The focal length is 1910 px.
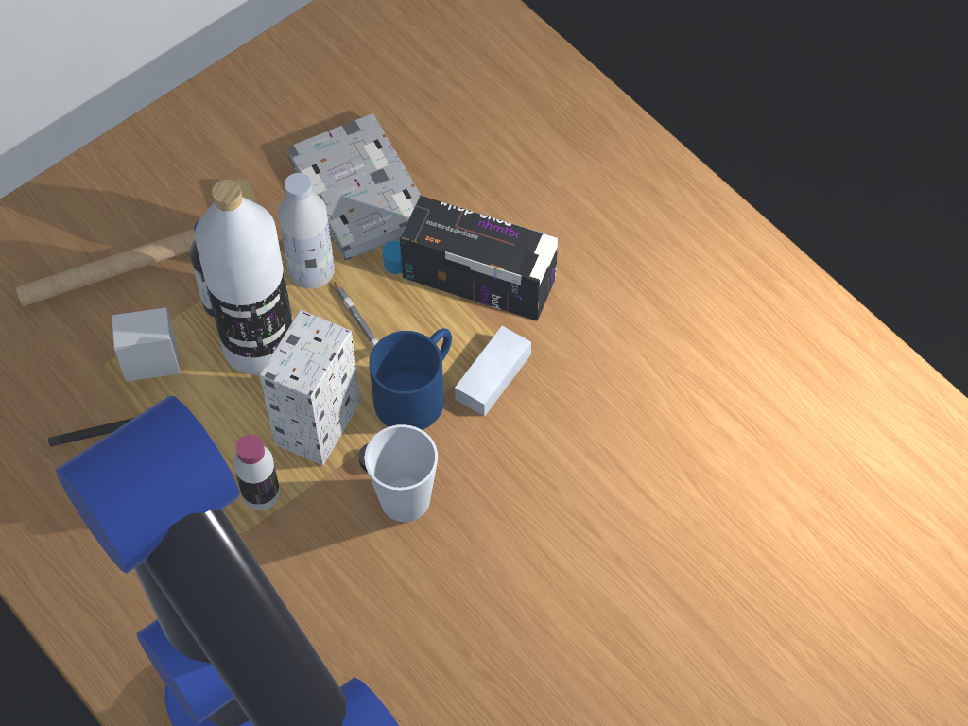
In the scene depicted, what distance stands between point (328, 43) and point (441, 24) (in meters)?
0.15

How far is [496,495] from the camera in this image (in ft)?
7.11

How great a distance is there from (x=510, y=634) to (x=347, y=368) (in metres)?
0.35

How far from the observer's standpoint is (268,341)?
7.193 feet

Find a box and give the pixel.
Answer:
[311,387]

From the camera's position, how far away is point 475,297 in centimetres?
228.7

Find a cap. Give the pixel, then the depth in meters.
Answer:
[392,257], 2.296 meters

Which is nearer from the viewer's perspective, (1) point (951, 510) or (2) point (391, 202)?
(1) point (951, 510)

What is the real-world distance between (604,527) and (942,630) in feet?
1.26

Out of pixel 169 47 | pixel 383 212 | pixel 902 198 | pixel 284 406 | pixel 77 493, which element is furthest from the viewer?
pixel 902 198

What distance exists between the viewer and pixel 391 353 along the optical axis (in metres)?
2.20

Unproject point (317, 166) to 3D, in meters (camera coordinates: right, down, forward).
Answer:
(-0.207, -0.243, 2.371)

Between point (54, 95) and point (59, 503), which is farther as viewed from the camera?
point (54, 95)

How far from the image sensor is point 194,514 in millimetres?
1641

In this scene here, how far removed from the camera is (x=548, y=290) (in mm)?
2290

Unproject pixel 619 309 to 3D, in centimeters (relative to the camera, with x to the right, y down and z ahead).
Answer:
(16.3, -6.4, 229.0)

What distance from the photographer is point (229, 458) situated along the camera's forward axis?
2.19m

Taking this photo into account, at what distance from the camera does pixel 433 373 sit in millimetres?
2223

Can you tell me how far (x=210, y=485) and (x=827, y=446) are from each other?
84.2 centimetres
